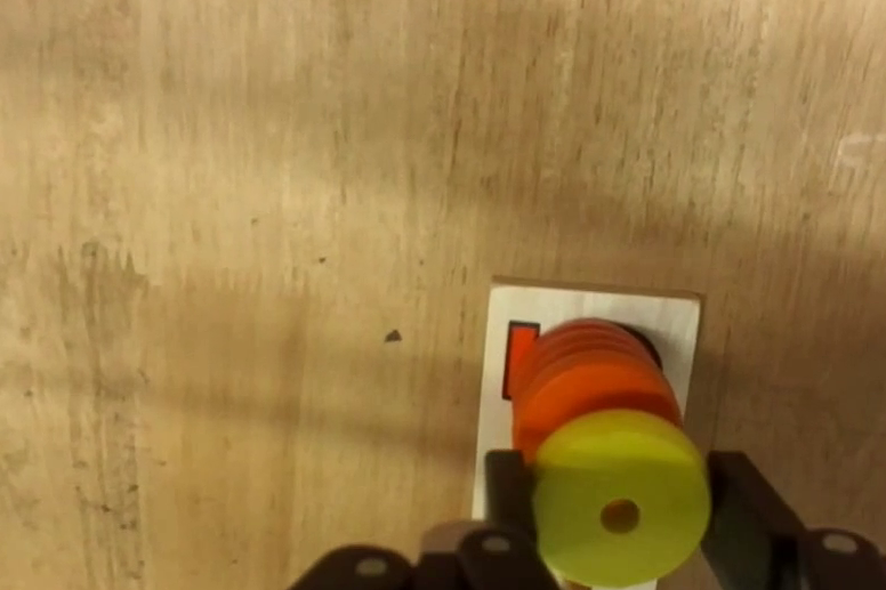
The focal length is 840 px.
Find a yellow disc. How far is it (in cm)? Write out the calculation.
Location: (623, 503)
Edges: (621, 410), (621, 586)
Apparent size = 586 - 410 = 176 px
Actual size ≈ 3.7 cm
Distance from the camera = focal length × actual size / apparent size = 840 × 3.7 / 176 = 17.7 cm
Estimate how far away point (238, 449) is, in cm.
24.2
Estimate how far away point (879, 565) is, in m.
0.121
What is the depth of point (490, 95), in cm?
20.8
